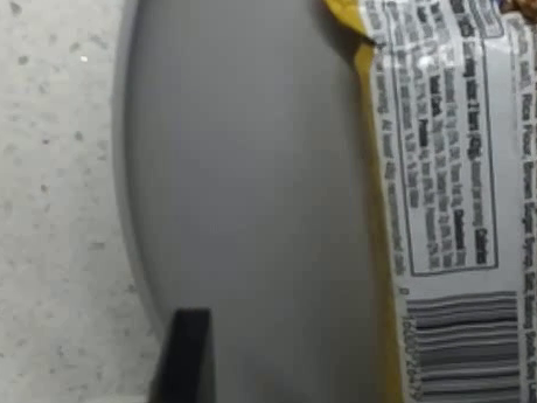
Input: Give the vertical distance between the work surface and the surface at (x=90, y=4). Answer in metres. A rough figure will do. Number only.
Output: 0.00
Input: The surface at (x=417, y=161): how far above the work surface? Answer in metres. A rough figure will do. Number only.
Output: 0.03
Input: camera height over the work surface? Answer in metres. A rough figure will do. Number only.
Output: 0.20
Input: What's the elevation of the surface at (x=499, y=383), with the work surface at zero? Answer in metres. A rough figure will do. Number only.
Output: 0.03
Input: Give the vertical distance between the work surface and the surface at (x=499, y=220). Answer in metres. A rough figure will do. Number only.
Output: 0.03
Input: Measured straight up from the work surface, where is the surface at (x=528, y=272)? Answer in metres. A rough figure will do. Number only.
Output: 0.03
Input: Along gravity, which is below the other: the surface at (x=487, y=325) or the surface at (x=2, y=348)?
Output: surface at (x=2, y=348)
